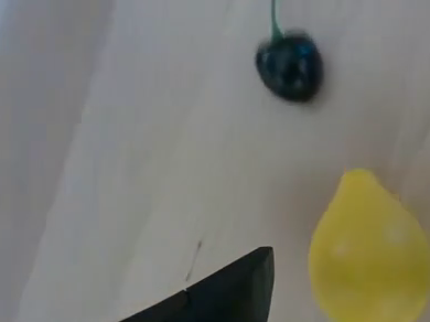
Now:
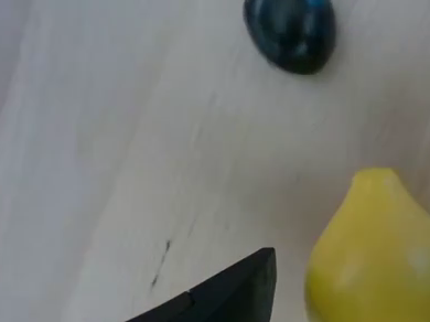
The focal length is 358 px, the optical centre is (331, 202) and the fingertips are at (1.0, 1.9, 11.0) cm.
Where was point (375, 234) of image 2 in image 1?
[357, 217]
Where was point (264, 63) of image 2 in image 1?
[271, 96]
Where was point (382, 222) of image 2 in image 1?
[362, 207]
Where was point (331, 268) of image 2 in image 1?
[324, 249]
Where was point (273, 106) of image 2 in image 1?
[279, 128]
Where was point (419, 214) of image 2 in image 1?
[392, 203]
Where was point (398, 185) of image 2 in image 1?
[375, 182]
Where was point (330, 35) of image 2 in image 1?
[319, 73]
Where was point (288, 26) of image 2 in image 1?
[287, 68]
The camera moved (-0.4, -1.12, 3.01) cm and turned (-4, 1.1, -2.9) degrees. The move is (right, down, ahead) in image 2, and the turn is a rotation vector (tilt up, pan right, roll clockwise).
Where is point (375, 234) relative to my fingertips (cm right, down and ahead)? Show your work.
Same point in image 1: (357, 217)
Lens distortion: small
Corrected for the turn = (357, 217) rotated by (4, -1.1, 2.9) degrees = (350, 193)
Disparity in y = 193 - 234 = -41 px
Pixels from centre = 193 - 202 = -9 px
Depth = (focal length * move down - pixels from centre * move ahead) / disparity = (358 * (-1.12) - (-9) * 3.01) / (-41) = (-400.96 - (-27.09)) / (-41) = -373.87 / (-41) = 9.1 cm
Right of the camera = (x - centre x) * depth / focal length = (375 - 331) * 9.1 / 358 = 1.1 cm
Down from the camera = (y - centre y) * depth / focal length = (234 - 202) * 9.1 / 358 = 0.8 cm
From the fingertips = (right, down, depth) - fingertips = (1.1, 0.8, 9.1) - (1.0, 1.9, 11.0) = (0.1, -1.1, -1.9) cm
Is that point where the fingertips would close? maybe
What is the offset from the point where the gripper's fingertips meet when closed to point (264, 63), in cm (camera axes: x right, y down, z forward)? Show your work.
Same point in image 1: (271, 96)
Lens distortion: small
Corrected for the turn = (271, 96) rotated by (4, -1.1, 2.9) degrees = (269, 65)
Disparity in x = 269 - 264 = 5 px, too small to triangulate
Depth ≈ 11.0 cm
Right of the camera = (x - centre x) * depth / focal length = (264 - 331) * 11.0 / 358 = -2.1 cm
Down from the camera = (y - centre y) * depth / focal length = (63 - 202) * 11.0 / 358 = -4.3 cm
From the fingertips = (right, down, depth) - fingertips = (-2.1, -4.3, 11.0) - (1.0, 1.9, 11.0) = (-3.1, -6.2, 0.0) cm
Is that point where the fingertips would close? no
